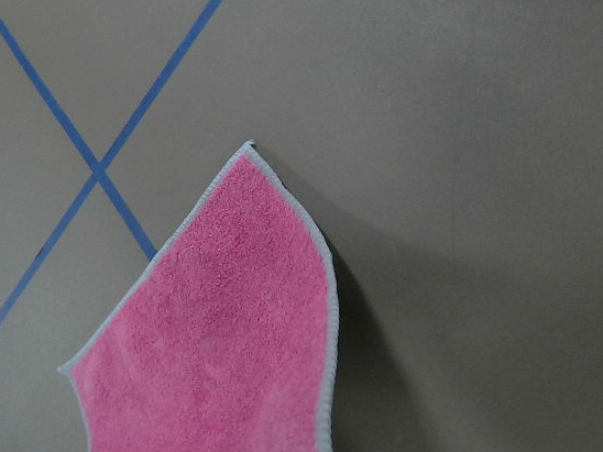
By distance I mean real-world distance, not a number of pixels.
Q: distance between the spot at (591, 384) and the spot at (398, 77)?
18 centimeters
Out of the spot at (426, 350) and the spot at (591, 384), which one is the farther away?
the spot at (426, 350)
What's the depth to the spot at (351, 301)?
28 centimeters
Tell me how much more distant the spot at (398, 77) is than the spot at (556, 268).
5 centimeters
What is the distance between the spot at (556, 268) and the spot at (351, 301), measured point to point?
10 centimeters
